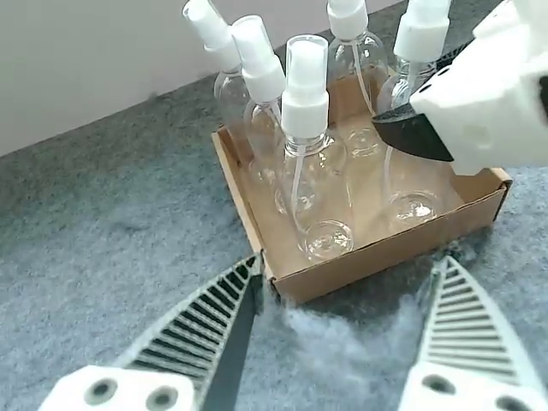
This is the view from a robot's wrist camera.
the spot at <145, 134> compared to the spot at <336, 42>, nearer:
the spot at <336, 42>
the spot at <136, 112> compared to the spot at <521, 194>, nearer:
the spot at <521, 194>
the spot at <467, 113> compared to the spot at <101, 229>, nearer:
the spot at <467, 113>
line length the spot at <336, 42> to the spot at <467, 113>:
14 centimetres
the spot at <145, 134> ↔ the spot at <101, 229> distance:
12 centimetres
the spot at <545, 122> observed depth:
11 centimetres
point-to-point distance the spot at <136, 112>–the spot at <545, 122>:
41 centimetres
